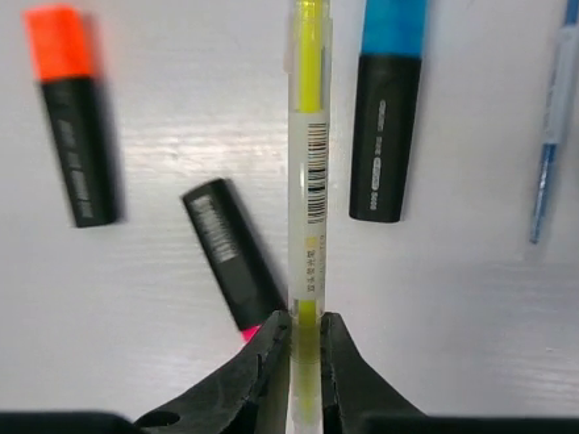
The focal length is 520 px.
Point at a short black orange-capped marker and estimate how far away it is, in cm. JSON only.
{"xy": [61, 51], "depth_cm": 24.2}
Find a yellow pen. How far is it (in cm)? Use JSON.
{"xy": [309, 59], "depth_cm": 11.5}
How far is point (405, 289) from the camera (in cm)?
25.1
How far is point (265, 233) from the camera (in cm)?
25.7
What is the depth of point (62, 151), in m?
0.253
